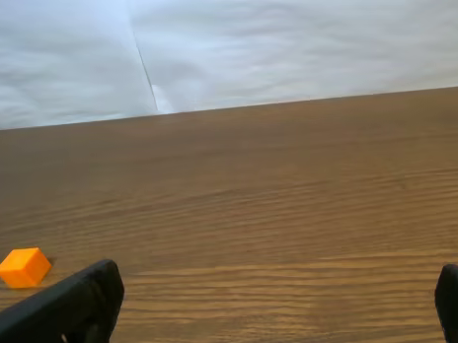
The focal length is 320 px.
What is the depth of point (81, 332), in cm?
8.3
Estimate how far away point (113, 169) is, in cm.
48.3
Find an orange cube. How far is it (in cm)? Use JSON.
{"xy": [23, 269], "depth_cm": 29.7}
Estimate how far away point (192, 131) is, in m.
0.56
